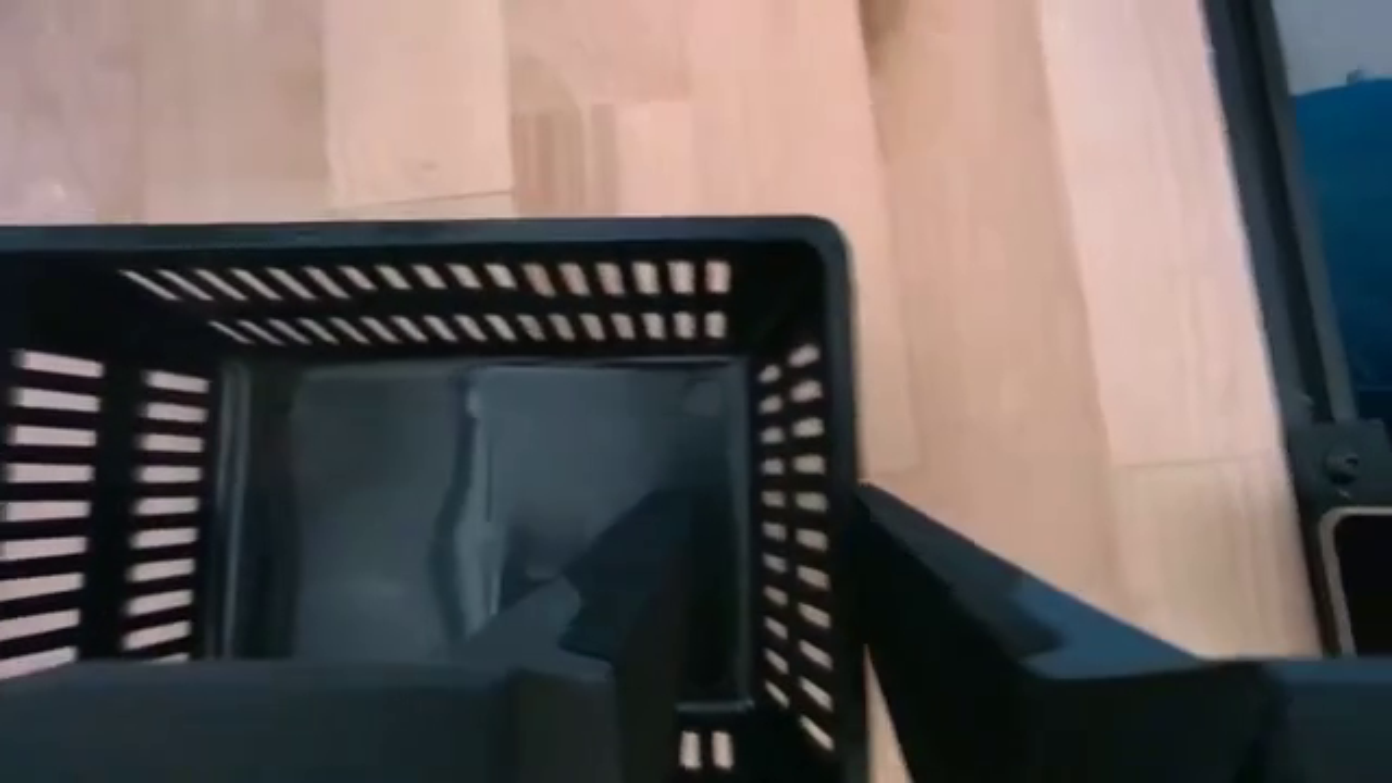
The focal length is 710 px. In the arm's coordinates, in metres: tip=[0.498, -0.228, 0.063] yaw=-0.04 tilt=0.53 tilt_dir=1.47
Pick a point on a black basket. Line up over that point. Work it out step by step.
Black basket: at (177, 325)
Spot straight below the gripper: (737, 523)
Offset right in the image ~ -0.119 m
Offset up in the image ~ 0.039 m
Image right, in the arm's axes = (cos(yaw), sin(yaw)) = (cos(-0.04), sin(-0.04)) = (0.999, -0.040)
Image up, in the arm's axes = (-sin(yaw), cos(yaw)) = (0.040, 0.999)
Move = offset right * image right + offset up * image up = -0.119 * (0.999, -0.040) + 0.039 * (0.040, 0.999) = (-0.117, 0.044) m
New position = tip + move = (0.498, -0.228) + (-0.117, 0.044) = (0.381, -0.184) m
Length of the move = sqrt((-0.117)**2 + 0.044**2) = 0.125 m
Lined up before the move (within 0.02 m)? 0.125 >= 0.02, so no
